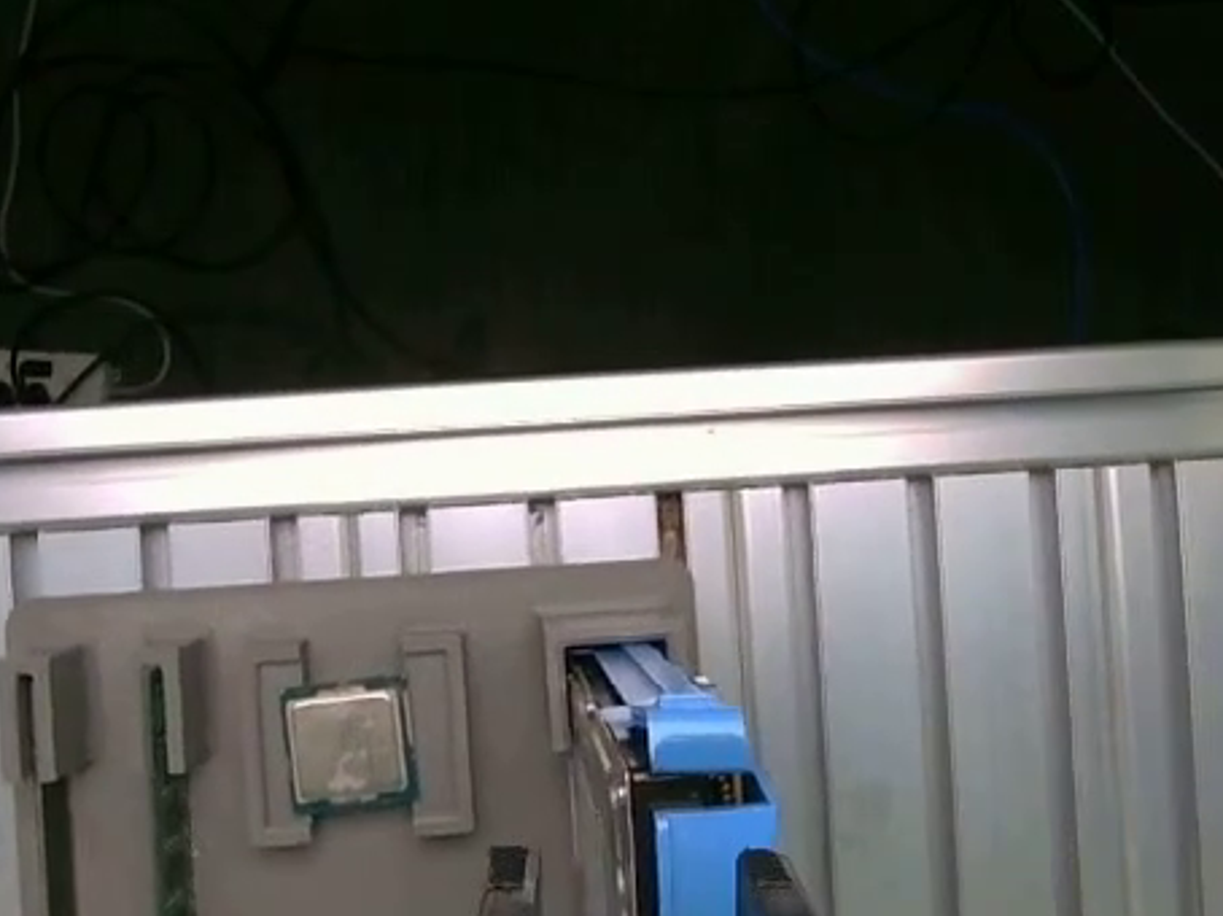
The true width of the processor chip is 3 cm.
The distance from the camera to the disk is 17 cm.
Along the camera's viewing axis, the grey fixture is 32 cm out.
